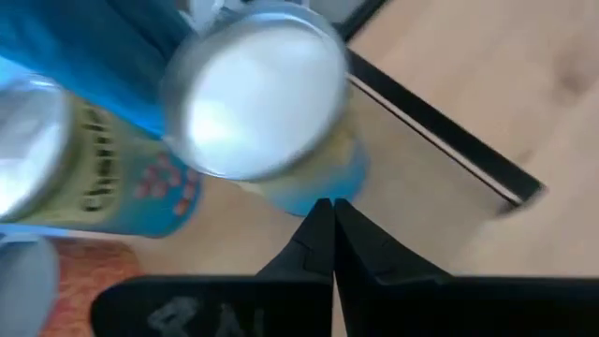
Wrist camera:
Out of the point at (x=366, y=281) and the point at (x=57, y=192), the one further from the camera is the point at (x=57, y=192).
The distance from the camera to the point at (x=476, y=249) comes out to 28.0 cm.
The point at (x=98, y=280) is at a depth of 17.9 cm.
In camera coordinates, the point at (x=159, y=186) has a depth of 17.4 cm.
